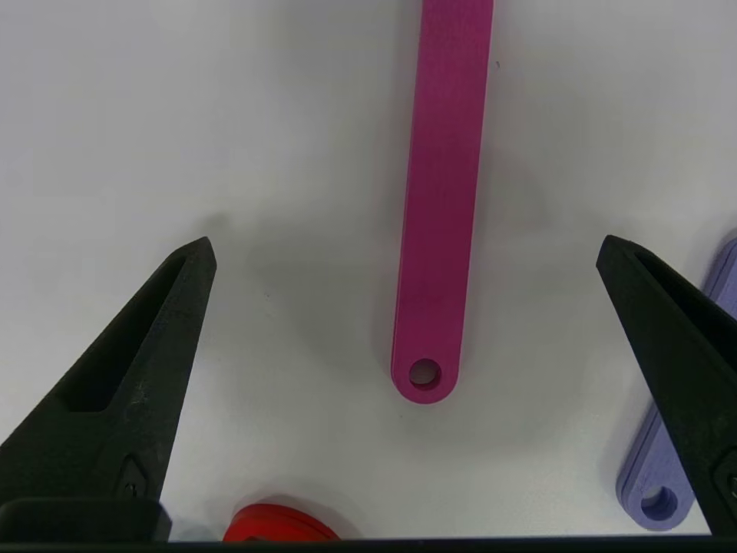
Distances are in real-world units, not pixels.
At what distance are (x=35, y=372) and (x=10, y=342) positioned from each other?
0.038 ft

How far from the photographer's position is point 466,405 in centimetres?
14.5

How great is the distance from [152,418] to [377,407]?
0.074 meters

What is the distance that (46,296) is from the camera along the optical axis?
0.478 ft

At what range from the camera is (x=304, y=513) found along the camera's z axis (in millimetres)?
147

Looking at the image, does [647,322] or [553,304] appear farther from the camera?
[553,304]

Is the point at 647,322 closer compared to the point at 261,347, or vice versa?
the point at 647,322

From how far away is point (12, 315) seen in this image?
0.479ft

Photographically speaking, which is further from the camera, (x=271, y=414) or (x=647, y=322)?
(x=271, y=414)

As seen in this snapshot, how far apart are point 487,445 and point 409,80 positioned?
10.9 cm

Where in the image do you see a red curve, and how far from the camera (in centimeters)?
(277, 525), 13.9 centimeters

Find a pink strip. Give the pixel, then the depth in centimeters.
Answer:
[442,193], 13.1 centimeters

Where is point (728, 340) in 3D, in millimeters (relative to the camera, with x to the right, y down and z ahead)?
(63, 11, 85)

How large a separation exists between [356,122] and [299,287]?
5.0 cm

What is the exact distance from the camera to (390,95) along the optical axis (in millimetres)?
141

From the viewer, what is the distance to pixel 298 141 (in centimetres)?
14.2

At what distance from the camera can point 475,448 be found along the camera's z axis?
14.6cm

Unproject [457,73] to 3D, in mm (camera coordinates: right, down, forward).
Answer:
(23, -53, 128)

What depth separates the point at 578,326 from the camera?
14.4cm
